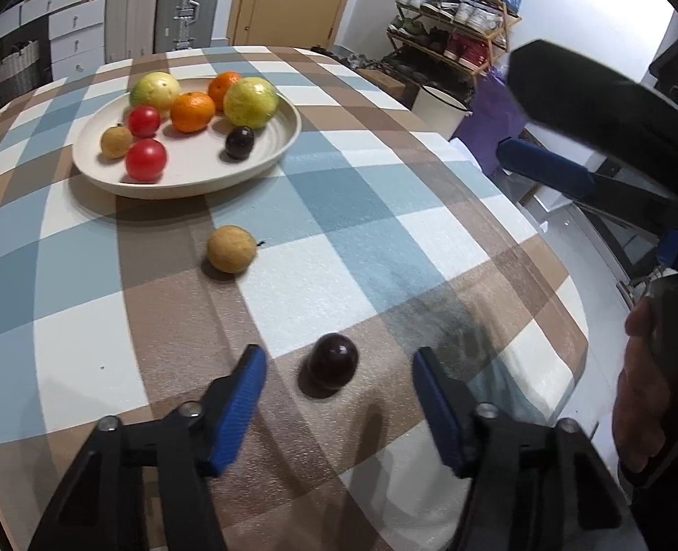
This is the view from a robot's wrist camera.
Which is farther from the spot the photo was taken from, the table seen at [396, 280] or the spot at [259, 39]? The spot at [259, 39].
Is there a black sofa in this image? No.
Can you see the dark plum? Yes.
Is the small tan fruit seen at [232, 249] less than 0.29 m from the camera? Yes.
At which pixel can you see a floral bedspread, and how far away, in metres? This photo doesn't show any floral bedspread.
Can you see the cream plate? Yes.
